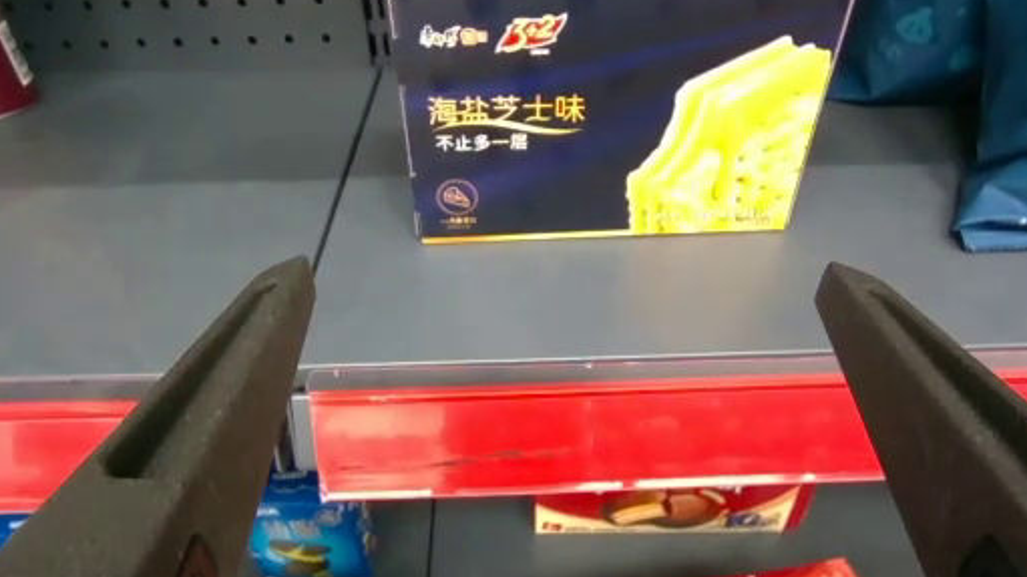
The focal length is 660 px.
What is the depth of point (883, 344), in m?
0.10
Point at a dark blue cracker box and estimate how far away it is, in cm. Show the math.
Pixel: (613, 79)
Endpoints: (402, 104), (824, 89)
Size in pixels = √((824 − 402)² + (104 − 89)²) = 422 px
Real size ≈ 16.3 cm
Depth = focal length × real size / size in pixels = 660 × 16.3 / 422 = 25.5 cm
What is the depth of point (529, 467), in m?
0.24
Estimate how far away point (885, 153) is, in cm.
35.1
